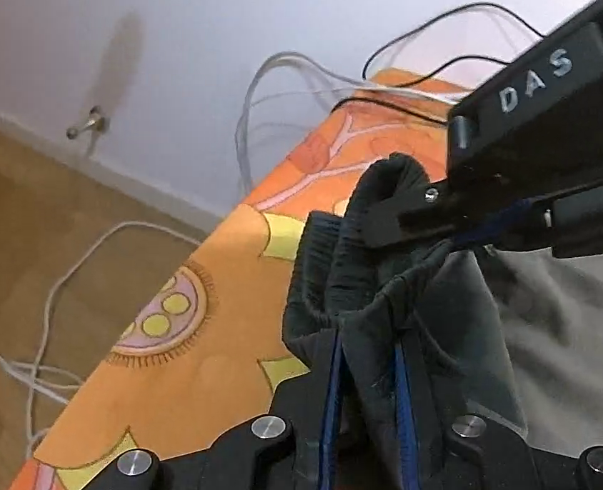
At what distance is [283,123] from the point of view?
1.842 ft

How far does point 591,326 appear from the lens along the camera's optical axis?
164mm

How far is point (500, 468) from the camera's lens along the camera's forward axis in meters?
0.06

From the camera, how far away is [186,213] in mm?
722

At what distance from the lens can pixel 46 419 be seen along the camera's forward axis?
1.410 feet

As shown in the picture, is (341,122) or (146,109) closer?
(341,122)

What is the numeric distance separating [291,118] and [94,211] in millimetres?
394

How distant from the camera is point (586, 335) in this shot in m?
0.16

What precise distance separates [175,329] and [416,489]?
113 mm

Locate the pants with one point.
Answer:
(434, 312)

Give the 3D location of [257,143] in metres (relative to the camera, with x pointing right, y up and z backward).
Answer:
(-0.063, 0.140, -0.598)

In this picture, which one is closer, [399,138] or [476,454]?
[476,454]

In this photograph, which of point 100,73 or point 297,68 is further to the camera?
point 100,73

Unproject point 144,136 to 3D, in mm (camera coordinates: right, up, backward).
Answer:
(-265, 175, -685)

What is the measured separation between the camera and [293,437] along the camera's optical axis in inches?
3.05

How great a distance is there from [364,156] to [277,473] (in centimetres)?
23.0

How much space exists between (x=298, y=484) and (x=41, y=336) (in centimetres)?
57.6

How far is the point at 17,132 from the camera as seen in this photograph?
2.759 ft
